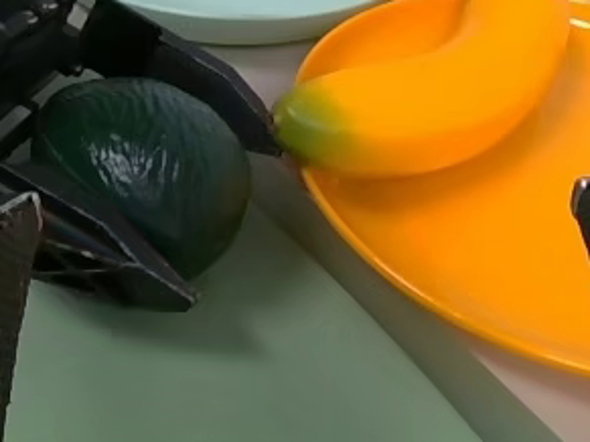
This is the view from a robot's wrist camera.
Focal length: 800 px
**Give an estimate of the distance between the banana @ x=406, y=116 and the avocado @ x=134, y=140. Use millimeters.**
It comes to 86 mm.

**What's your best estimate of how long the avocado is (millimeters)?**
It comes to about 59 mm.

**How far away from the viewer does the banana sit (millimeters)?**
240 mm.

